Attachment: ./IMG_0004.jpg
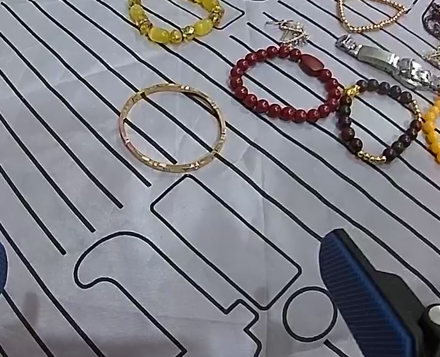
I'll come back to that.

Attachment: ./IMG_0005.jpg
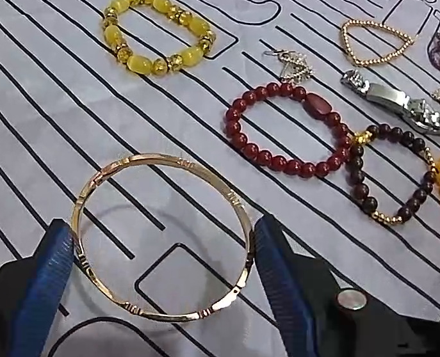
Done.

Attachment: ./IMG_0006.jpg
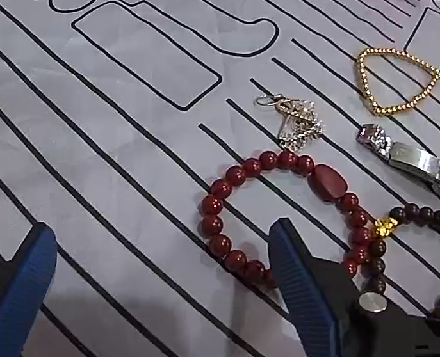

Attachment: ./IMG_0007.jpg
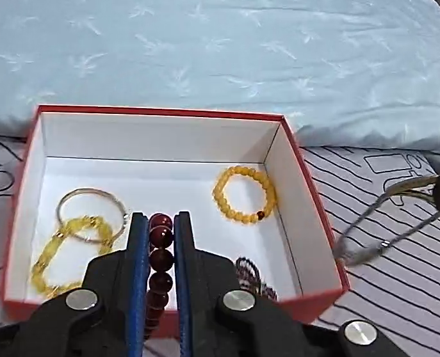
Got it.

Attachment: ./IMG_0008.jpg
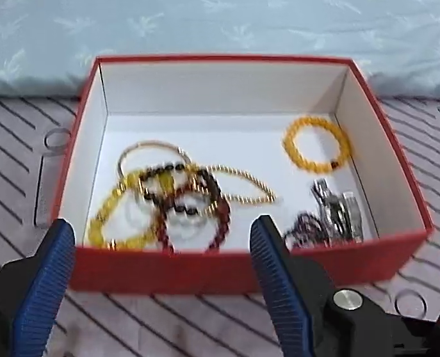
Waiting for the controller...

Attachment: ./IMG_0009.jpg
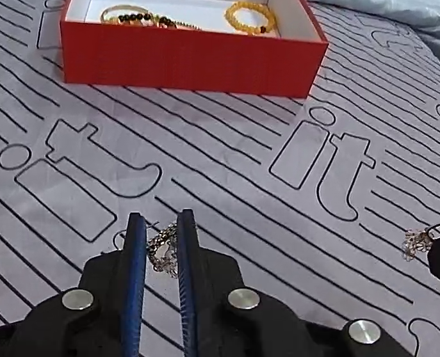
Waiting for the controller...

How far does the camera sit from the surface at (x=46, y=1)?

387 millimetres.

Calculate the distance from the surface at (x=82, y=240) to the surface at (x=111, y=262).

About 155 millimetres, straight-line.

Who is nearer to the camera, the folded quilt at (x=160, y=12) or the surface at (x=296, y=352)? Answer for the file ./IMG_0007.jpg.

Looks like the surface at (x=296, y=352).

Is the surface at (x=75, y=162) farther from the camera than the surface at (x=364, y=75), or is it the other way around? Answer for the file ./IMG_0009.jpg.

The farther one is the surface at (x=364, y=75).

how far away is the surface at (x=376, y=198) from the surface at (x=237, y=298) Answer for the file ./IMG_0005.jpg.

Just about 88 millimetres.

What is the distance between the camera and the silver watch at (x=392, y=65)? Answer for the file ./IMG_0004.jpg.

It's roughly 238 millimetres from the lens.

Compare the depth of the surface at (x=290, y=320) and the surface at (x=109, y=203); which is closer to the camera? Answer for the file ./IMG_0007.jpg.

The surface at (x=290, y=320) is nearer.

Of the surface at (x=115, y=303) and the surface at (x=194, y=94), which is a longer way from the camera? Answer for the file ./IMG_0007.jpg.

That's the surface at (x=194, y=94).

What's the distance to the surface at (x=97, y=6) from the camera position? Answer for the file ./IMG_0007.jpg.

Looks like 493 millimetres.

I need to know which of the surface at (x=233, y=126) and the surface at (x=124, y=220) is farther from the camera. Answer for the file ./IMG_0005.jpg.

the surface at (x=233, y=126)

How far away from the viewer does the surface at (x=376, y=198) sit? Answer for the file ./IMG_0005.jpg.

Depth: 192 millimetres.

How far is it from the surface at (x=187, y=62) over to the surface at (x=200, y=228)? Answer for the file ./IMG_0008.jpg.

About 138 millimetres apart.

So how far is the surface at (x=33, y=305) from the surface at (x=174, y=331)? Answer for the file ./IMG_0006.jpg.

Roughly 50 millimetres in a straight line.

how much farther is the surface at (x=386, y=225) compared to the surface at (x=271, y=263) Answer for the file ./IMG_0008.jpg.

The surface at (x=386, y=225) is farther by 172 millimetres.

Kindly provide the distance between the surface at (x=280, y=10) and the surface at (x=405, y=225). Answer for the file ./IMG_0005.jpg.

That's roughly 164 millimetres.

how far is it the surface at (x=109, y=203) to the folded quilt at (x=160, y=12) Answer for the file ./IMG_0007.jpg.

~318 millimetres

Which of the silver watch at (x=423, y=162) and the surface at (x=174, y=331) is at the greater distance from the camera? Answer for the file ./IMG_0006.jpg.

The farther one is the silver watch at (x=423, y=162).

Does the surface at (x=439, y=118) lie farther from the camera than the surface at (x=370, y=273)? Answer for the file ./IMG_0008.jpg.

Yes

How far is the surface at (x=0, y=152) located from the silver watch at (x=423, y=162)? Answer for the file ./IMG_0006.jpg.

Straight line: 182 millimetres.

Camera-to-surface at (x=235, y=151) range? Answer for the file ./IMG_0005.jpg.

Its depth is about 195 millimetres.

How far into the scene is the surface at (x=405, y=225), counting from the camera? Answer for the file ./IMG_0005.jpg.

About 186 millimetres.

